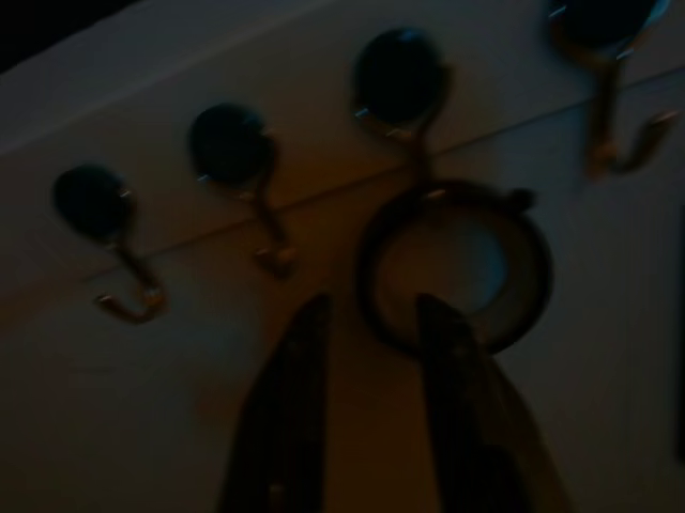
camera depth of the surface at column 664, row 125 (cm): 9.3
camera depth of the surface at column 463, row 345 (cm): 8.4
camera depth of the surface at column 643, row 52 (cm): 8.7
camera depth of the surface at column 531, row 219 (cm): 10.9
